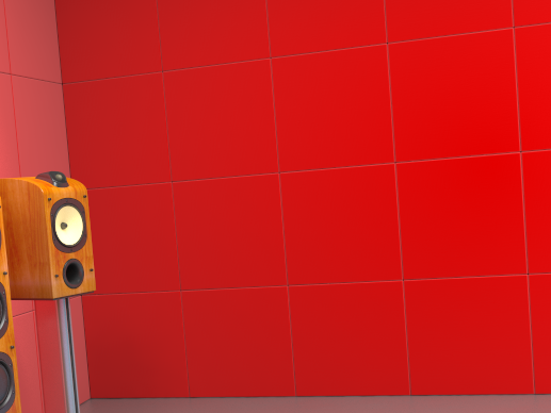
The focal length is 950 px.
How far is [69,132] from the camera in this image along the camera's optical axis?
4.39 metres

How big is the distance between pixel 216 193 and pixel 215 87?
1.53 feet

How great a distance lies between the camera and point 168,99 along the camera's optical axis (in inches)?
168

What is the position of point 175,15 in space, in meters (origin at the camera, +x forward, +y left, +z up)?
(4.25, 0.45, 0.85)

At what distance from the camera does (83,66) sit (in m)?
4.36

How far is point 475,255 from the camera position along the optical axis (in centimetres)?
402

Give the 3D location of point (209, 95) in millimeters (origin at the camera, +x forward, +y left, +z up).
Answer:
(4234, 296, 495)

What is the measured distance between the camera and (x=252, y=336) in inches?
167

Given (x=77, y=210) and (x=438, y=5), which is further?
(x=438, y=5)

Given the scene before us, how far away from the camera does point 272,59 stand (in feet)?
13.7

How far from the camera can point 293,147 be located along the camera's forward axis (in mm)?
4163

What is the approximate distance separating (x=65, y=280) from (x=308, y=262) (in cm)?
140

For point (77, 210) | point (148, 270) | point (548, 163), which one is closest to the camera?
point (77, 210)

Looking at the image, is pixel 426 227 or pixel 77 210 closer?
pixel 77 210

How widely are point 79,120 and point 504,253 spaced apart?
6.51 feet

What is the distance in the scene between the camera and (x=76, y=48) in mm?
4363

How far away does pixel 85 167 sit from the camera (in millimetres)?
4376

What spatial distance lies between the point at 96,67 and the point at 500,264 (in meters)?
1.99

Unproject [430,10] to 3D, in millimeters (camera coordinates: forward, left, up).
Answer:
(4017, -628, 805)

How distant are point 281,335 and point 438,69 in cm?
132

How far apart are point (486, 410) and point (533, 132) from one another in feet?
3.71

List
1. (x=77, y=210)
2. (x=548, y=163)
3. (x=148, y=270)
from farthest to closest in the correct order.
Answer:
(x=148, y=270) → (x=548, y=163) → (x=77, y=210)

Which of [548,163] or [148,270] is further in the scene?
[148,270]
